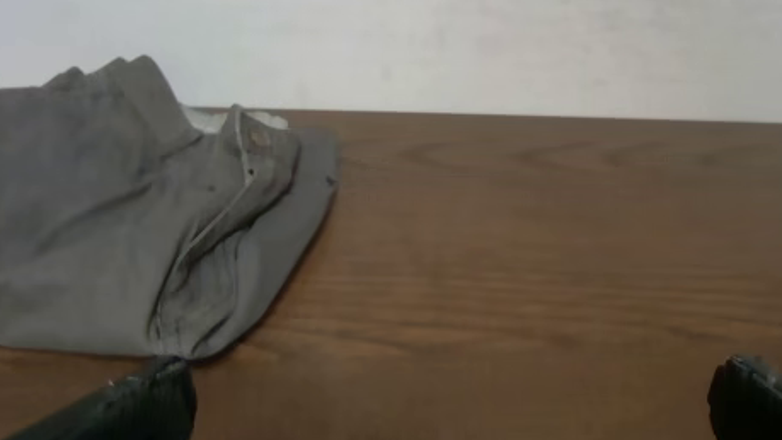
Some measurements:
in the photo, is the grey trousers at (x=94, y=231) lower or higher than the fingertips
The grey trousers at (x=94, y=231) is higher in the photo.

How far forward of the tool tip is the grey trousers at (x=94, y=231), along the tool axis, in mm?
Approximately 219mm.

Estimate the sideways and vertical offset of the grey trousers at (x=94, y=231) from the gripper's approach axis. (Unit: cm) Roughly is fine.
It's 22cm to the left and 10cm down.

